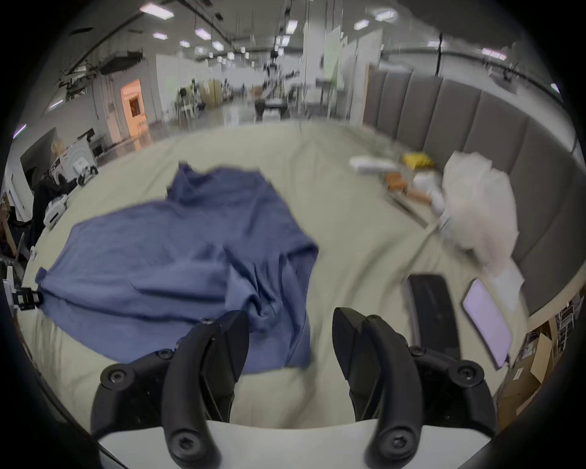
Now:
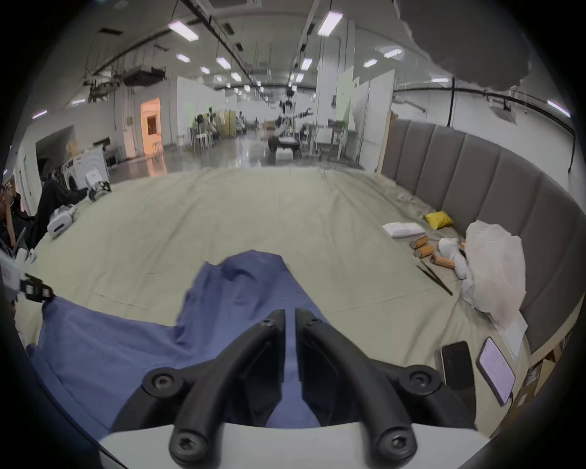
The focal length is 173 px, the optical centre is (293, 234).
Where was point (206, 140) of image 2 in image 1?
[191, 111]
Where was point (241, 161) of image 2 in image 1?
[228, 127]
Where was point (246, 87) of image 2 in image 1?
[230, 54]
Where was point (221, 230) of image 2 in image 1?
hidden
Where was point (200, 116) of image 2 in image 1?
[183, 90]
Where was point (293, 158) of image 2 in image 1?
[280, 119]
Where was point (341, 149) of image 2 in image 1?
[331, 108]
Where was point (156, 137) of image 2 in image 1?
[140, 117]
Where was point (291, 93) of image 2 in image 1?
[275, 56]
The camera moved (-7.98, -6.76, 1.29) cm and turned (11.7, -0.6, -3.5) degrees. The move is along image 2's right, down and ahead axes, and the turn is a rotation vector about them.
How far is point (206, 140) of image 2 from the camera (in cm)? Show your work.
In image 1: (191, 111)
Lens distortion: too large to triangulate
Depth by eye ≈ 433.9 cm
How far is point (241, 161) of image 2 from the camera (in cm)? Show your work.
In image 1: (228, 127)
Lens distortion: too large to triangulate
Depth by eye ≈ 310.0 cm
